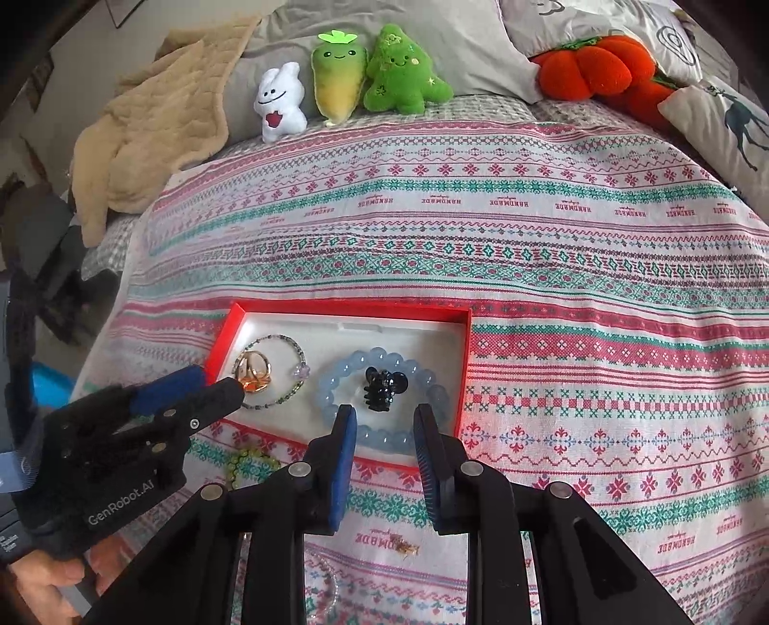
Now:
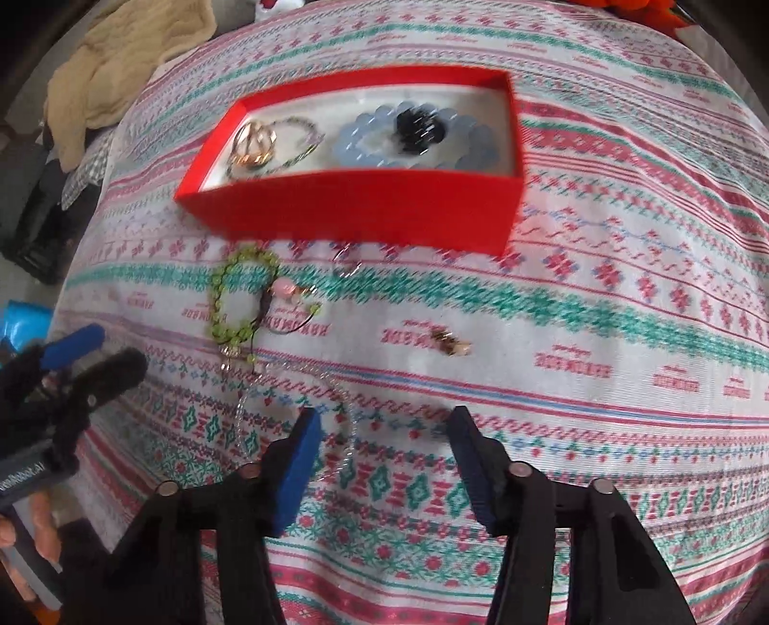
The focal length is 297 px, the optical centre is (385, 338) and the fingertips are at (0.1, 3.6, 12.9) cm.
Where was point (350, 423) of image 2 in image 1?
[334, 586]
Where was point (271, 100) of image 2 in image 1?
[268, 309]
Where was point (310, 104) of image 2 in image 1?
[300, 321]
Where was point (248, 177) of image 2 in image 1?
[251, 405]
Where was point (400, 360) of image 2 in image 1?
[369, 554]
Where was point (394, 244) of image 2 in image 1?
[368, 466]
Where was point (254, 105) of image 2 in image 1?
[253, 309]
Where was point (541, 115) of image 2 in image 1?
[510, 316]
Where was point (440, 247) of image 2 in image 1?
[403, 472]
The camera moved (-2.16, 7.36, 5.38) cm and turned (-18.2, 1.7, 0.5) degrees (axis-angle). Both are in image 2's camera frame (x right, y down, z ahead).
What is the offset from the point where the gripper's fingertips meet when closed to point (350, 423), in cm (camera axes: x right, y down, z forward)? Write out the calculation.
Same point in image 1: (334, 586)
Lens distortion: too large to triangulate
Depth by eye ≈ 13.4 cm
Right of the camera ≈ -1.6 cm
Down from the camera ≈ 4.0 cm
From the fingertips = (right, down, depth) - fingertips = (-1.6, 4.0, 13.4) - (0.1, 3.6, 12.9) = (-1.7, 0.4, 0.5) cm
Between the fingers? yes
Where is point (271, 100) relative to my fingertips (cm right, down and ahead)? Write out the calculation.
Same point in image 1: (268, 309)
Lens distortion: too large to triangulate
Depth by eye ≈ 14.1 cm
Right of the camera ≈ -7.7 cm
Down from the camera ≈ -16.0 cm
From the fingertips = (right, down, depth) - fingertips = (-7.7, -16.0, 14.1) - (0.1, 3.6, 12.9) = (-7.8, -19.6, 1.2) cm
Between the fingers? no
